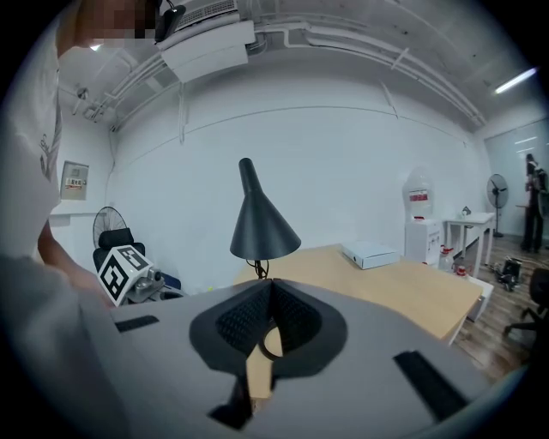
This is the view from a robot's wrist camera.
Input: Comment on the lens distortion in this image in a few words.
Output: Strong fisheye distortion with dark corners.
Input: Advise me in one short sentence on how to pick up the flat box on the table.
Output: Grip it by two opposite sides and lift it level.
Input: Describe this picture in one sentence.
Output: A fisheye view past a gripper's dark jaws shows a black cone-shaped lamp and a pale flat box on a wooden-topped table in a white-walled room, with a person close by on the left and another far off on the right.
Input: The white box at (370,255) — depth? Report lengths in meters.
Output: The depth is 0.576 meters.
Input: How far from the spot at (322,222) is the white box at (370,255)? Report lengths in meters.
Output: ~0.566 meters
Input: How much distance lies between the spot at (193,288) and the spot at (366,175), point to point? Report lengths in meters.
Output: It's about 2.194 meters.
